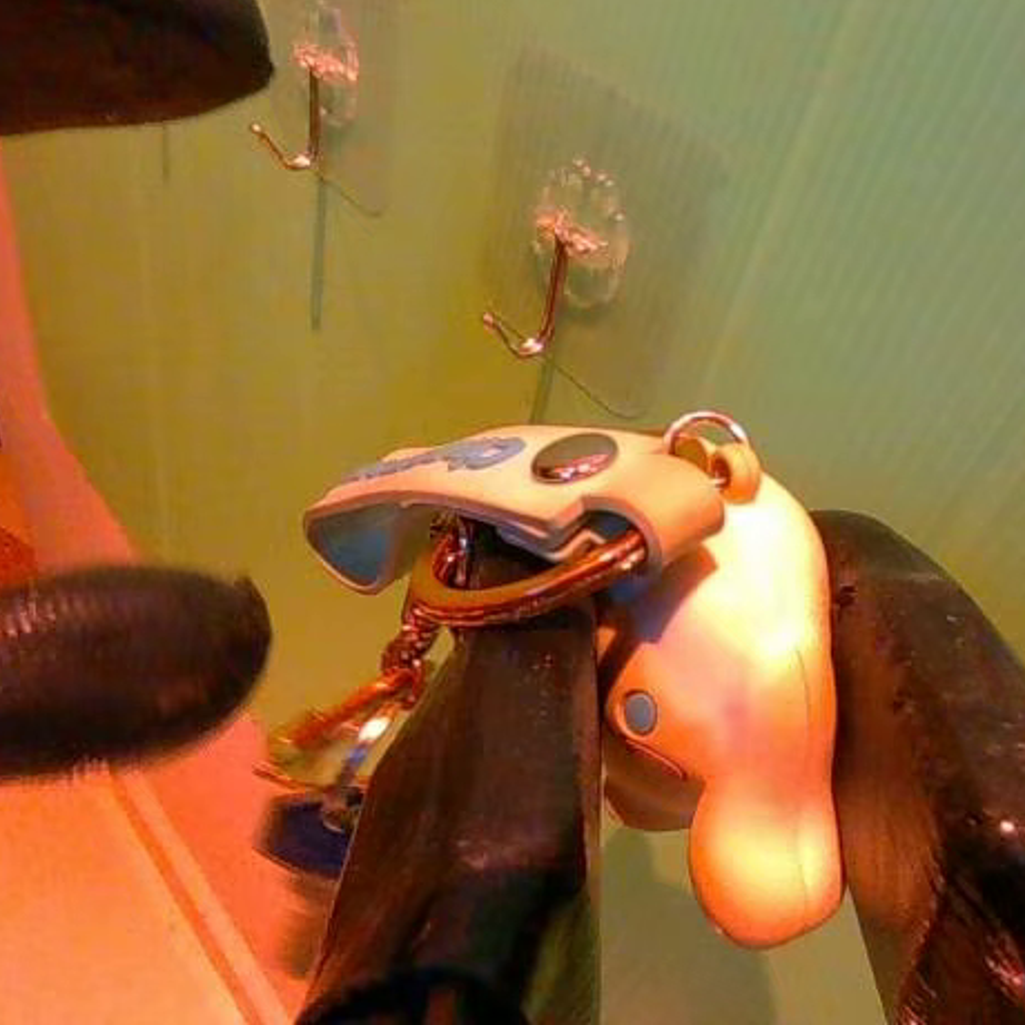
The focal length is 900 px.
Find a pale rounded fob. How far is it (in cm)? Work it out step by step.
Pixel: (718, 667)
Edges: (712, 535), (727, 934)
Size in pixels = sqrt((727 - 712)^2 + (934 - 535)^2) = 399 px
True size ≈ 3.4 cm
Depth = focal length * true size / size in pixels = 900 * 3.4 / 399 = 7.7 cm
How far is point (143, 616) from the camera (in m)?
0.07
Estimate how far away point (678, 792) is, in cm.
8.1
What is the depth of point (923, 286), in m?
0.13
